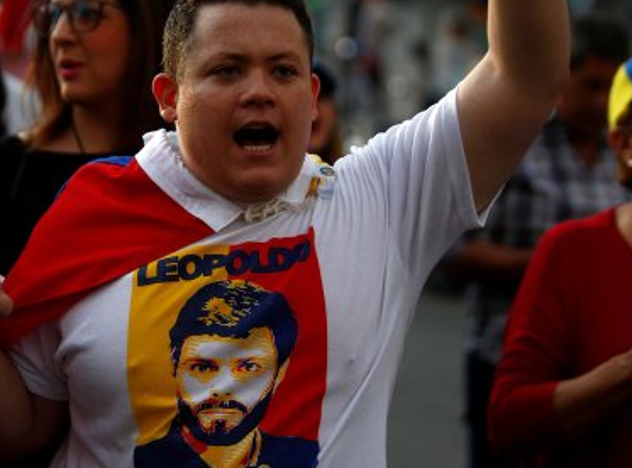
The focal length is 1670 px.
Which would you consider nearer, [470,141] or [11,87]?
[470,141]

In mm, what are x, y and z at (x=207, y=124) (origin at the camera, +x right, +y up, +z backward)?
(-192, 194, -2950)

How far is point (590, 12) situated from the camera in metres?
5.61

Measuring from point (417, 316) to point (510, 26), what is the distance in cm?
905

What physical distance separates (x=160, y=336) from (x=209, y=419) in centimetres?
17

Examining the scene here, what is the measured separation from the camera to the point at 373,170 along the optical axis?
10.3 feet

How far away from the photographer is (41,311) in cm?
301

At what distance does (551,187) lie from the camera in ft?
17.0

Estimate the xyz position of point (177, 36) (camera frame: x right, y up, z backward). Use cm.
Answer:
(-26, 37, -309)

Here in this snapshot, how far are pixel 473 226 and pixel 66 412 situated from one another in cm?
84

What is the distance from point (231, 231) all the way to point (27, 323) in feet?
1.34

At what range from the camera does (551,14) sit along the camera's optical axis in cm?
294

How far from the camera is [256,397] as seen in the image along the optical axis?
9.47ft

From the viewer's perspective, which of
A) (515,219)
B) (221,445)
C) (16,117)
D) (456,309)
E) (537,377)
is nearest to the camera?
(221,445)

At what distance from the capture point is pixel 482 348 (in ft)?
17.2

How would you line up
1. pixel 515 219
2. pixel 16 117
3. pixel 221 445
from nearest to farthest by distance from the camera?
pixel 221 445, pixel 515 219, pixel 16 117

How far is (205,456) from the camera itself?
2868mm

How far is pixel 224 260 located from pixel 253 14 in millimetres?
442

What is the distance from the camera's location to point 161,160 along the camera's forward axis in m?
3.09

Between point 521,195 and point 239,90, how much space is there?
95.6 inches

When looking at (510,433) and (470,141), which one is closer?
(470,141)

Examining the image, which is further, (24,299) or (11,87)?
(11,87)

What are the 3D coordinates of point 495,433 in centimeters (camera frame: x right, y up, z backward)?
(41, -46, -384)
